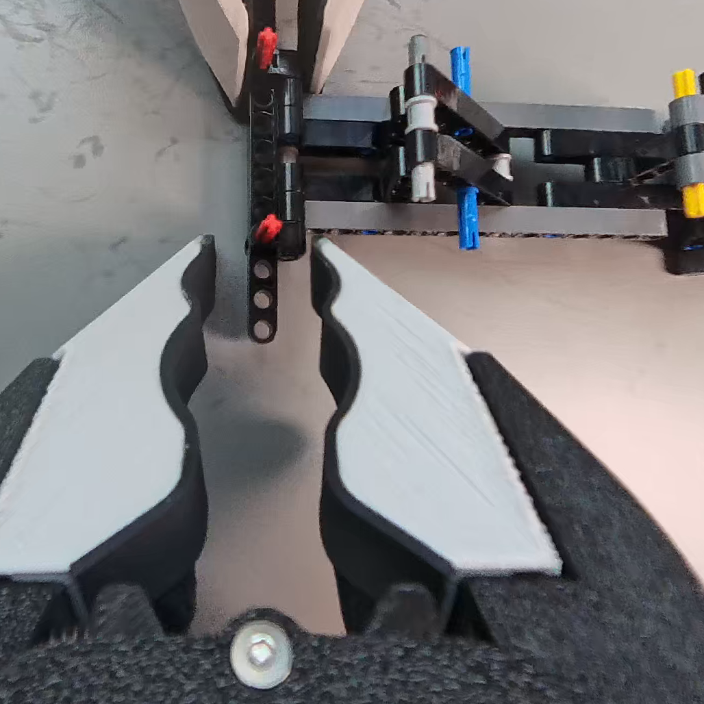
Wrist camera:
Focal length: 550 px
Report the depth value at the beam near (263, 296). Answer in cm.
15.3 cm
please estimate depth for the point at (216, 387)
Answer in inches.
5.9 in
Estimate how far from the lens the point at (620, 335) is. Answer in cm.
20.1 cm
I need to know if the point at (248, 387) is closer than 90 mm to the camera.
no
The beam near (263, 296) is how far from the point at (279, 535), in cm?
6.6 cm
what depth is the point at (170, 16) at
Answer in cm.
14.6 cm
